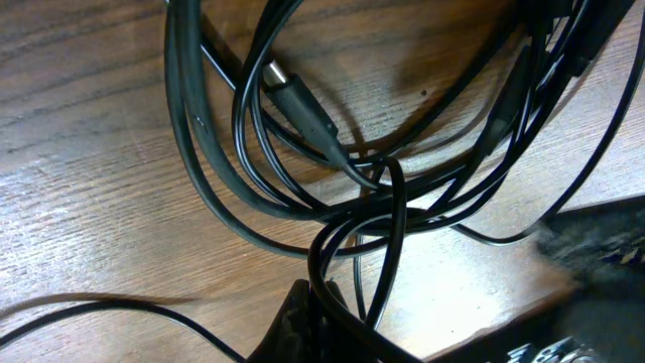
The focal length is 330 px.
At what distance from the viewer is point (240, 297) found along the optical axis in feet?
0.50

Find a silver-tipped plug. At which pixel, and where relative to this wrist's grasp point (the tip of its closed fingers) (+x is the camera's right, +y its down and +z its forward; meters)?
[274, 74], offset (-0.012, -0.063, -0.006)

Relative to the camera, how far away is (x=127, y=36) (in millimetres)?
76

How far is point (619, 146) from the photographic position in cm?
18.2

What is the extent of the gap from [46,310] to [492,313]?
31.0 centimetres

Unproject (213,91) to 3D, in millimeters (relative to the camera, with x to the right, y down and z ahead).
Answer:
(-31, -25, 91)

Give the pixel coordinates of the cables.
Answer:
[333,218]

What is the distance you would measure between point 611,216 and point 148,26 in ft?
0.44

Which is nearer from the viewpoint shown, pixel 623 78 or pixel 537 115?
pixel 537 115

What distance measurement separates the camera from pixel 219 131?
9.8cm

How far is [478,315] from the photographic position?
0.916ft

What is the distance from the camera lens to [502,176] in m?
0.15

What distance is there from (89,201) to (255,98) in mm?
60

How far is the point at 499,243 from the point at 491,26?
0.14 m

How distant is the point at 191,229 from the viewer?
11.8 cm

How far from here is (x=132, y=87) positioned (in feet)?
0.27

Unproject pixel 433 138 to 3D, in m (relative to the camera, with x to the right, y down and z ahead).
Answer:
(0.044, -0.017, 0.130)

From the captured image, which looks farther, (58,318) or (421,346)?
(421,346)

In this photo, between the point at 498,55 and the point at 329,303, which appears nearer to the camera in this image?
the point at 329,303
